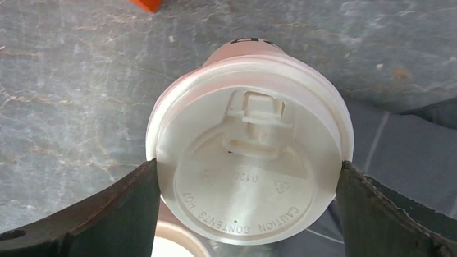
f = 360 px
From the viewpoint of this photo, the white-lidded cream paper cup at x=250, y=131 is 13.7 centimeters away.
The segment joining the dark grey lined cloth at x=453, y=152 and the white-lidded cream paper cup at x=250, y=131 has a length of 23.9 centimeters.
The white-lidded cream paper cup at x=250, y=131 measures 8.4 centimeters across.
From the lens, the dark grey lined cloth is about 30.2 centimeters away.
